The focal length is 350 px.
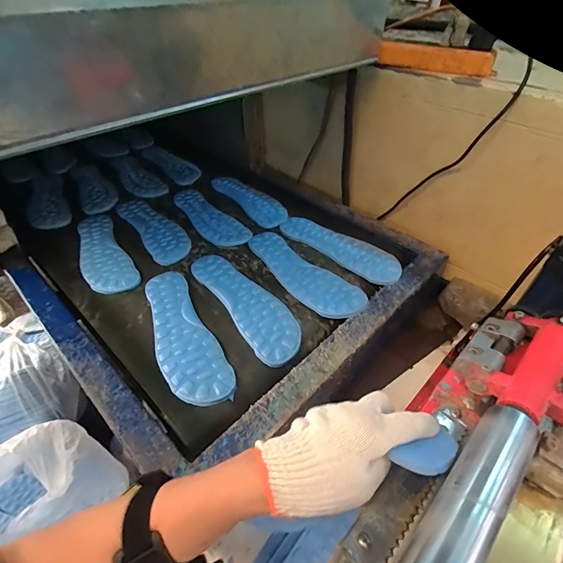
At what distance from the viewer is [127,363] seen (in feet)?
1.643

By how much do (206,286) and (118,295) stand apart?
0.144 metres

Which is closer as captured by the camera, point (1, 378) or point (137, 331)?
point (137, 331)

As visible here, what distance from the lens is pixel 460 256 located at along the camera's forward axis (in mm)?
664

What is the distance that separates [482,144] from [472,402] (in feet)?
1.344

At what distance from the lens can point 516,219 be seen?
578 mm

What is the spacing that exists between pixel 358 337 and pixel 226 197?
1.629ft

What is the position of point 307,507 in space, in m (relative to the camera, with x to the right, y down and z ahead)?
(0.018, 0.157, 0.243)

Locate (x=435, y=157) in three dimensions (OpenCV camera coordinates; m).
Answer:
(0.265, -0.213, 0.602)

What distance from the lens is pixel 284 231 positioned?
707 millimetres

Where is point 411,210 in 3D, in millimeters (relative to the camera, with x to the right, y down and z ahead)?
(254, -138, 683)

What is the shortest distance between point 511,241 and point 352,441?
0.515 metres

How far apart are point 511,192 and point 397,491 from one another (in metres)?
0.502

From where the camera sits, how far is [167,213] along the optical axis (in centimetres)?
76.1

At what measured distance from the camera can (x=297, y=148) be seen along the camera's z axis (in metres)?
0.840

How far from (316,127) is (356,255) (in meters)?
0.320

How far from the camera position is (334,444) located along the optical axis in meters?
0.258

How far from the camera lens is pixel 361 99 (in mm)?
660

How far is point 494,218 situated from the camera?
0.600 metres

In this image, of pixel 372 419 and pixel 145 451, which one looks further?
pixel 145 451

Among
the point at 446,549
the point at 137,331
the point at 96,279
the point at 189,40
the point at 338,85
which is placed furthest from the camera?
the point at 338,85

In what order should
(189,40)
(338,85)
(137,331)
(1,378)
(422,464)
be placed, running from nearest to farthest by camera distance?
(422,464) → (189,40) → (137,331) → (338,85) → (1,378)

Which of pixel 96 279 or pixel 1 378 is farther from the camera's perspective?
pixel 1 378
